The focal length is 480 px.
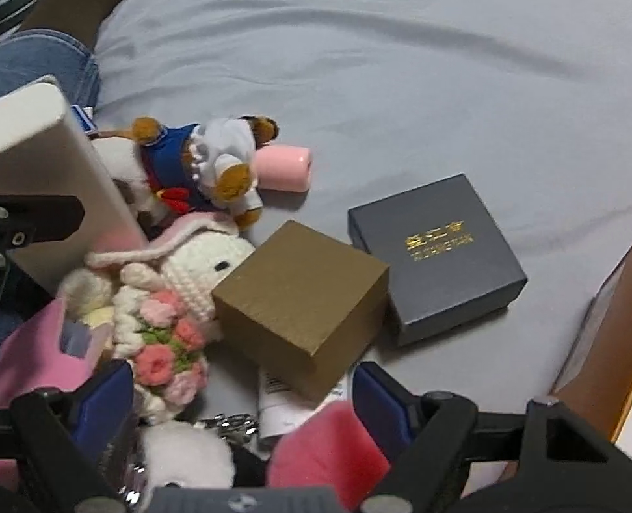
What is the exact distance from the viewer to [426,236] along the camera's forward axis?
0.230m

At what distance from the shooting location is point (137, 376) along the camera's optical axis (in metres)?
0.183

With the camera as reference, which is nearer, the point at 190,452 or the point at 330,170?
the point at 190,452

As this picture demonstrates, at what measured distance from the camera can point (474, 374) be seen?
0.224 metres

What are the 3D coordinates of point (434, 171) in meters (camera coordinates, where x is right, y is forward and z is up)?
(0.074, 0.289, 0.052)

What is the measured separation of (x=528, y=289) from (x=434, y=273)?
67 mm

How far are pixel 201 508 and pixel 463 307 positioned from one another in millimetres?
179

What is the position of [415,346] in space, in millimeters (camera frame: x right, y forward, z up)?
(50, 233, -44)

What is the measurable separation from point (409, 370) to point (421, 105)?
18.7 cm

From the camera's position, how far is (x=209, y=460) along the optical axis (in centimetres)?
17.9

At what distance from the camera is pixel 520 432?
8.1 cm

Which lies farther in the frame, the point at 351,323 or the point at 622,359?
the point at 351,323

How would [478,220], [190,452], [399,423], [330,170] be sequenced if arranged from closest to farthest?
[399,423], [190,452], [478,220], [330,170]

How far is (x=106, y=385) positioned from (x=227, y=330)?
0.121m

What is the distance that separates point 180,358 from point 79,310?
0.051 m

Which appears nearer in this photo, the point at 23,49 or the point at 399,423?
the point at 399,423

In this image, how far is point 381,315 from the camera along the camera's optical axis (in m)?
0.227

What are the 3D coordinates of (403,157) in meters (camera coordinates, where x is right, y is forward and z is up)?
(0.056, 0.296, 0.062)

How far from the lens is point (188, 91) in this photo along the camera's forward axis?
353 mm

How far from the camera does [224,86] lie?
0.350 metres

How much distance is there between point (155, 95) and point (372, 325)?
25.9 centimetres

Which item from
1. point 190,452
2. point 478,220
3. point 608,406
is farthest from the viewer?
point 478,220

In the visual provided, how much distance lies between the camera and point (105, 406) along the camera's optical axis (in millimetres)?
93
